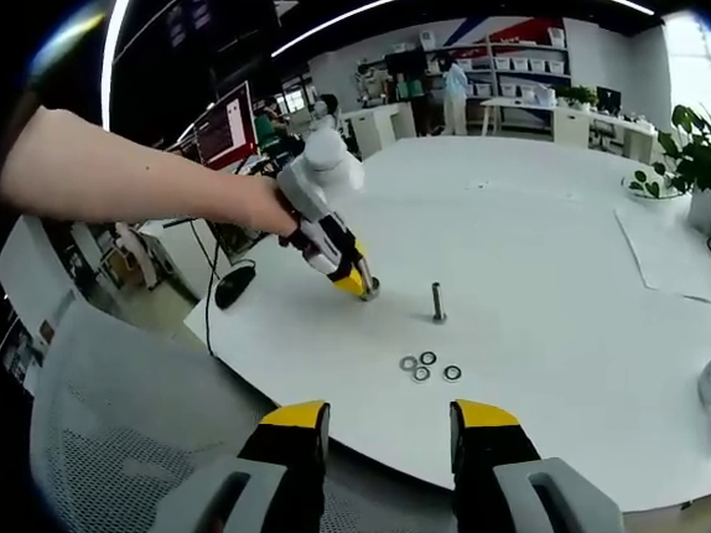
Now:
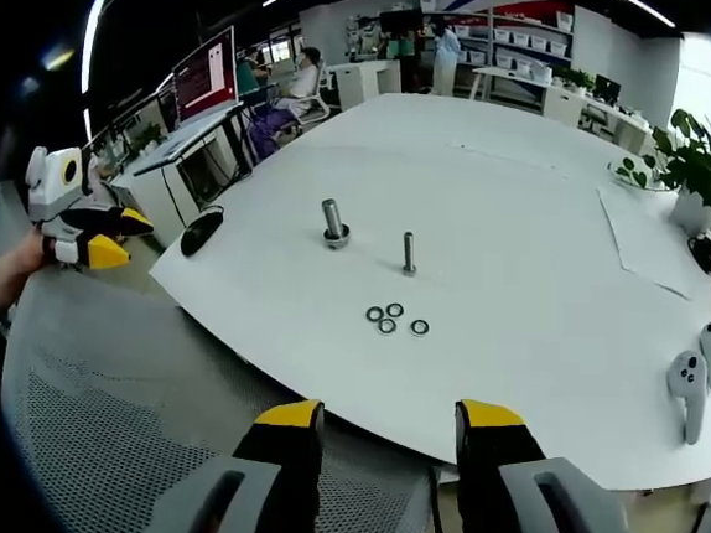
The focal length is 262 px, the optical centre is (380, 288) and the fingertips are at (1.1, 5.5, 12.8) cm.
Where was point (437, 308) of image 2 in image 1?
[468, 351]
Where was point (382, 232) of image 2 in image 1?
[410, 282]
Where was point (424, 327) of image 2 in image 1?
[456, 373]
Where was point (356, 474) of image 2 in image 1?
[390, 515]
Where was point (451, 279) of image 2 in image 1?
[480, 323]
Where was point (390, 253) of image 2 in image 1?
[420, 303]
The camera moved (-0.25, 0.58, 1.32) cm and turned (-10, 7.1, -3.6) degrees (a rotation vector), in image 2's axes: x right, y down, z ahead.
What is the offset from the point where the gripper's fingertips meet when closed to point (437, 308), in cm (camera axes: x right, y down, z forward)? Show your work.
Match in image 1: (468, 351)
Lens distortion: small
Corrected for the turn = (468, 351) rotated by (10, -7.1, 3.6) degrees = (429, 307)
Parallax in x = 429 - 437 = -8 px, too small to triangulate
Estimated depth ≈ 27.9 cm
Right of the camera ≈ 6.3 cm
Down from the camera ≈ 2.1 cm
From the fingertips = (right, down, depth) - fingertips = (6.3, 2.1, 27.9) - (1.1, 5.5, 12.8) = (5.2, -3.4, 15.1) cm
Between the fingers? no
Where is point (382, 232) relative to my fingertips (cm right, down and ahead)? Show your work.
Match in image 1: (410, 282)
Lens distortion: small
Corrected for the turn = (410, 282) rotated by (10, -7.1, 3.6) degrees = (379, 237)
Parallax in y = 237 - 232 = 5 px, too small to triangulate
Estimated depth ≈ 36.1 cm
Right of the camera ≈ 0.3 cm
Down from the camera ≈ -7.9 cm
From the fingertips = (right, down, depth) - fingertips = (0.3, -7.9, 36.1) - (1.1, 5.5, 12.8) = (-0.8, -13.4, 23.3) cm
Between the fingers? no
